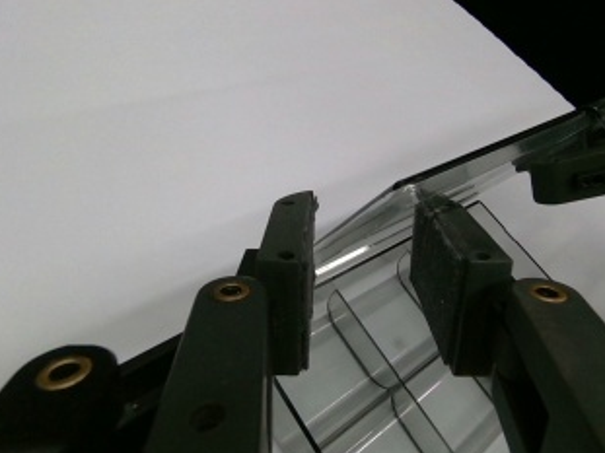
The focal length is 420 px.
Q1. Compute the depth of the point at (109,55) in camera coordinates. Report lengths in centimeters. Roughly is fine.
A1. 32 centimeters from the camera.

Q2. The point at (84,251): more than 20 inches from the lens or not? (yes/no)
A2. No.

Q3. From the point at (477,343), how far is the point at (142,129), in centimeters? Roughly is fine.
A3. Close to 27 centimeters.

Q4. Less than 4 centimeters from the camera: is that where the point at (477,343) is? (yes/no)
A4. No.

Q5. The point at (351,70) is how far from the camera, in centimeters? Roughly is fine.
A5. Somewhere near 40 centimeters.

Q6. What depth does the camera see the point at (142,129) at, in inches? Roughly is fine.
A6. Looks like 11 inches.

